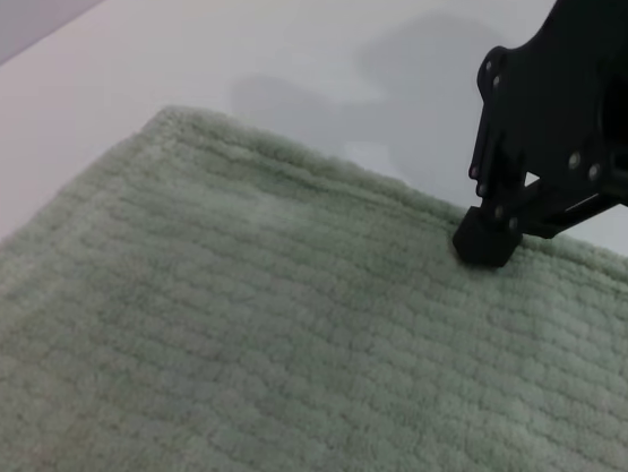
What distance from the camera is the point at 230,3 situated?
0.414 meters

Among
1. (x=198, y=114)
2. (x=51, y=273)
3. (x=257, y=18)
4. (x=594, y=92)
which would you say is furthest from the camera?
(x=257, y=18)

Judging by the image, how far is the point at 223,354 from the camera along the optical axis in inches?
9.46

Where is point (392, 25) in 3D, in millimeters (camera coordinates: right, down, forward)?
(46, -125, 409)

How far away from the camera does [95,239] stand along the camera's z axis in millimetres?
272

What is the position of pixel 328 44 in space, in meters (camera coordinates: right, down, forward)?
(0.008, -0.108, 0.390)

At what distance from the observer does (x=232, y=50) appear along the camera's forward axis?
380 millimetres

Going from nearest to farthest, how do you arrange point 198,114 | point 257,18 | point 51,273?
point 51,273 → point 198,114 → point 257,18

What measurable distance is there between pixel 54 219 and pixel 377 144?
0.149 meters

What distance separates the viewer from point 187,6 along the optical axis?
1.341ft

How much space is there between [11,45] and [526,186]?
0.272 meters

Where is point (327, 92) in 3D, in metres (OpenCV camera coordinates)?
(0.007, -0.075, 0.358)

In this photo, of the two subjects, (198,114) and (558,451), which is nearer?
(558,451)

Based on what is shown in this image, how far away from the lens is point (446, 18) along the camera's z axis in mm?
419

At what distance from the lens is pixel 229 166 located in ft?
0.998

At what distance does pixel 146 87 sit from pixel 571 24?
0.719ft

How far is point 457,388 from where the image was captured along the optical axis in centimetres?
23.6

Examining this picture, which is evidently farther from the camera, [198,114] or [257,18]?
[257,18]

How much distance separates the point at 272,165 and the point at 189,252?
0.059 meters

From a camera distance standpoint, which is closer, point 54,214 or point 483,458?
point 483,458

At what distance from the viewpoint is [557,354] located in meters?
0.247

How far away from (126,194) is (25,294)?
5.9cm

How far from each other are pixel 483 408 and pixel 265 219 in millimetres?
114
